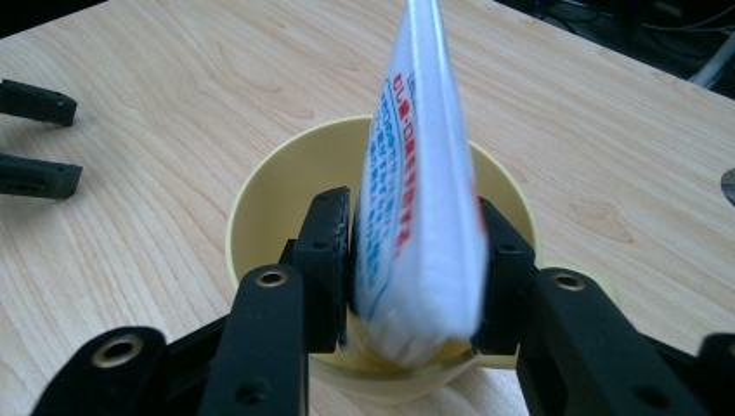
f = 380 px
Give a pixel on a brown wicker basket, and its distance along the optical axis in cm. not visible
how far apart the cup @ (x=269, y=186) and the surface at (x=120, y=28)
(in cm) 35.0 cm
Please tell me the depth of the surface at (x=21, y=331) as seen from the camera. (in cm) 19.1 cm
